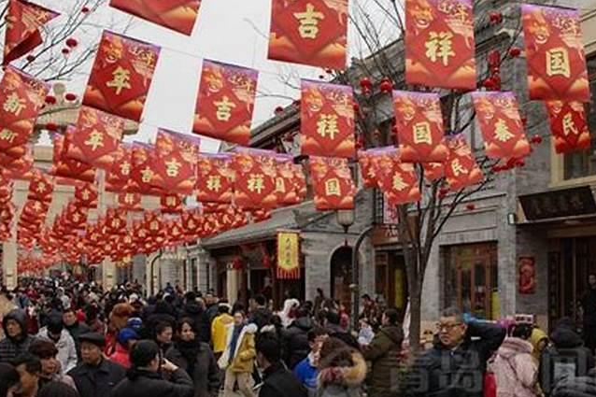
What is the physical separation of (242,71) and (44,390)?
26.3 ft

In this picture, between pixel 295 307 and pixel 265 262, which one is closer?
pixel 295 307

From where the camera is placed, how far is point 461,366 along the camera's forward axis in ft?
26.6

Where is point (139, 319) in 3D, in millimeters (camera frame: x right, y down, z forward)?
(-1912, 1466, 12138)

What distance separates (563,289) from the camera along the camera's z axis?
21640mm

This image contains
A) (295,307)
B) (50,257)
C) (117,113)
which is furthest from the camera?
(50,257)

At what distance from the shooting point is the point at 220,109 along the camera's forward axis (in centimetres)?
1265

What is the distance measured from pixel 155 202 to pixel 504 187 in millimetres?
32869

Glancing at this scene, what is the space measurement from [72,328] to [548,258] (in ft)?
41.4

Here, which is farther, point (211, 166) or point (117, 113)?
point (211, 166)

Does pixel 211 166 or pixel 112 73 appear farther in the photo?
pixel 211 166

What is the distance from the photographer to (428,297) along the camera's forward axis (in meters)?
25.6

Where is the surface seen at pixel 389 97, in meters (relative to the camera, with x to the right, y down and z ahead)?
(2.36, -2.62, 26.09)

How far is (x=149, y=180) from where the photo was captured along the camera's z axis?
1893 centimetres

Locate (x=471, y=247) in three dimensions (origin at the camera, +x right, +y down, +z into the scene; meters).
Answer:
(4.14, 1.16, 24.09)

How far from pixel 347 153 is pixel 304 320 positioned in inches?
96.4

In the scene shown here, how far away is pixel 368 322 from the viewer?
1895cm

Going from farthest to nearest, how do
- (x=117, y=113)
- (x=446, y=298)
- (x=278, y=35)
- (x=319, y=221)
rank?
(x=319, y=221) → (x=446, y=298) → (x=117, y=113) → (x=278, y=35)

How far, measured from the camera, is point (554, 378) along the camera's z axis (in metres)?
9.01

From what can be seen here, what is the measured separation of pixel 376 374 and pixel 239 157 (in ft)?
32.2

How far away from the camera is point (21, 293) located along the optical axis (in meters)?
36.5

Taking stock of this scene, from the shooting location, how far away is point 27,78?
13.5 metres

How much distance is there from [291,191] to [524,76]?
225 inches
